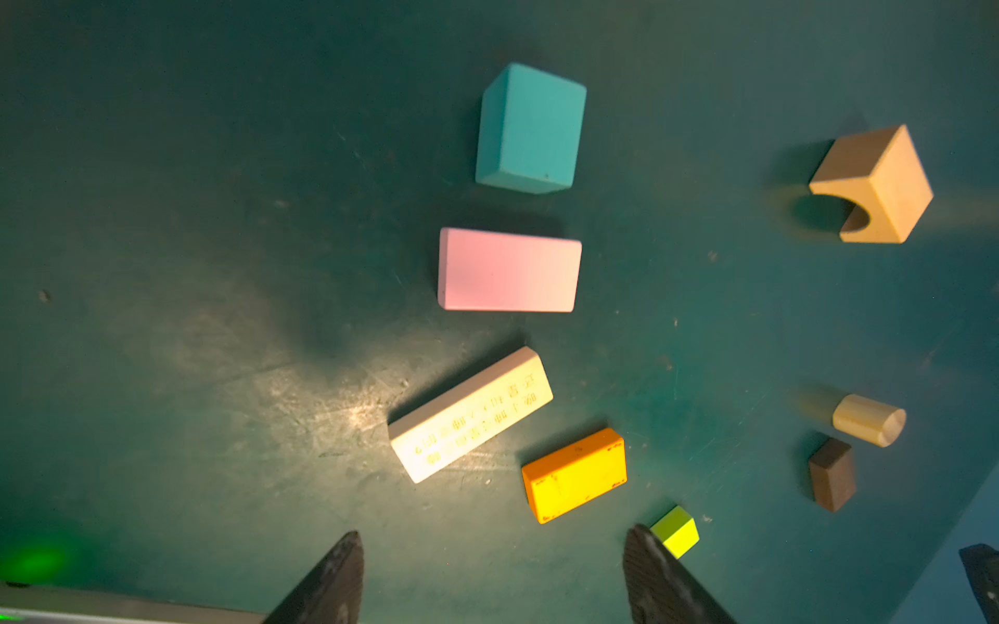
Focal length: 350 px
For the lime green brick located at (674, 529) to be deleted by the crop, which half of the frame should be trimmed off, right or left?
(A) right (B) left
(A) right
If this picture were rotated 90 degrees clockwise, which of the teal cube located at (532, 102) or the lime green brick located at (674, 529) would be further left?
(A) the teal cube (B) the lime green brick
(B) the lime green brick
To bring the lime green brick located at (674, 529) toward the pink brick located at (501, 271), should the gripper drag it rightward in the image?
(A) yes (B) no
(B) no
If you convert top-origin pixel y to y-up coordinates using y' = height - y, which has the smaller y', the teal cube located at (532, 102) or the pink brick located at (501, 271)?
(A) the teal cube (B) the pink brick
(B) the pink brick
